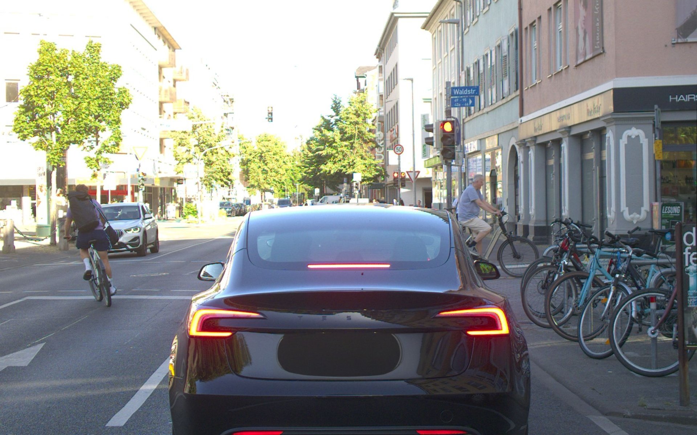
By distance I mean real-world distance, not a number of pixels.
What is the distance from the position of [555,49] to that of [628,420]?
28188 millimetres

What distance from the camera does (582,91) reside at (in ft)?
105

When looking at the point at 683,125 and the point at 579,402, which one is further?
the point at 683,125

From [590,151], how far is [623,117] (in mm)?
5154

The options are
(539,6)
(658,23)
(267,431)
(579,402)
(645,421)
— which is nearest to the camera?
(267,431)

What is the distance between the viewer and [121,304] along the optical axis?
17.2 meters

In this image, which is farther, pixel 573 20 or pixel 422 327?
pixel 573 20

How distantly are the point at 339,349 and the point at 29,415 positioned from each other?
3794mm

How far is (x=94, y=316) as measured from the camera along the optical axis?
15.9 meters

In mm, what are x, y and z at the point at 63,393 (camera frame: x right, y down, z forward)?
(-2203, 1397, 9694)

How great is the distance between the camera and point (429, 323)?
5.70 meters

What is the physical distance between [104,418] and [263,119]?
185ft

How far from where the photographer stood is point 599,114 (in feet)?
97.5

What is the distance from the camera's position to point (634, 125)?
2717 cm

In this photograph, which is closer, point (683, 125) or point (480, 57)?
point (683, 125)

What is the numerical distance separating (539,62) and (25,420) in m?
31.8

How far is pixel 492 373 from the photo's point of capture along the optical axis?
5836mm

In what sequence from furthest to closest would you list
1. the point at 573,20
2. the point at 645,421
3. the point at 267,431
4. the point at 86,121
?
the point at 86,121 > the point at 573,20 > the point at 645,421 > the point at 267,431

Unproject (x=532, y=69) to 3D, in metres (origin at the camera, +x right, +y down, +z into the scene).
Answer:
(5.89, -4.52, 39.44)

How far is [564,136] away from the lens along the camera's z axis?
34441mm

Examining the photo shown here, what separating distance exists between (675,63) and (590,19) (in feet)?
13.9

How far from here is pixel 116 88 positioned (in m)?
51.7

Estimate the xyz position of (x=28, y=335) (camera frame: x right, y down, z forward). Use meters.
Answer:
(-3.57, 1.37, 13.96)
